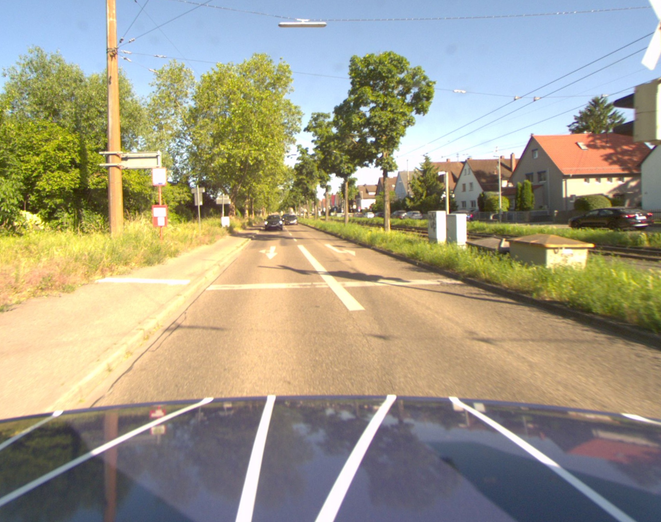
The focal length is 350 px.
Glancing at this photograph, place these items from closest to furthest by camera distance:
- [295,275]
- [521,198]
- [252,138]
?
[295,275] < [252,138] < [521,198]

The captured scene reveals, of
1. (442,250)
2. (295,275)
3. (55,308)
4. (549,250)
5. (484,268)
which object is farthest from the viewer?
(442,250)

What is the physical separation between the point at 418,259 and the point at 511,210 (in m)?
41.5

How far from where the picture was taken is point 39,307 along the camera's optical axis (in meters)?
5.49

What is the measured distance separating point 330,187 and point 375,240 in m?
22.8

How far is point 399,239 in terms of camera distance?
16.0m

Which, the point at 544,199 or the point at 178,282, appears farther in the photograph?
the point at 544,199

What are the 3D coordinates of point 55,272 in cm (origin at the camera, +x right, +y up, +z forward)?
(-557, -27, 642)

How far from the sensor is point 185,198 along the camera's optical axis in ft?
106

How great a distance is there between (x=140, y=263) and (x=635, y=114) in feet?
33.8

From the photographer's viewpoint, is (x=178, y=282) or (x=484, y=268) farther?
(x=484, y=268)

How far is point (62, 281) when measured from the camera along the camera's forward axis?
619cm

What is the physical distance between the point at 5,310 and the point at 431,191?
6457cm

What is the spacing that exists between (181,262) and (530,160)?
1823 inches

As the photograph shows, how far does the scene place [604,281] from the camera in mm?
7815

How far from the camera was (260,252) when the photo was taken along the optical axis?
15876 millimetres

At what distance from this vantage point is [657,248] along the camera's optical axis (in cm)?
1464

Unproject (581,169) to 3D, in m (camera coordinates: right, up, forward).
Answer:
(25.52, 9.83, 41.22)

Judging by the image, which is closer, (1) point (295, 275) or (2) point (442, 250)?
(1) point (295, 275)

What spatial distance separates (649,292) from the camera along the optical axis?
21.2 feet

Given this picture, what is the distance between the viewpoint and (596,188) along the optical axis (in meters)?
41.8

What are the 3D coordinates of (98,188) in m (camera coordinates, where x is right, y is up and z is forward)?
(-11.18, 3.38, 15.16)

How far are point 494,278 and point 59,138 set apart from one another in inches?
762
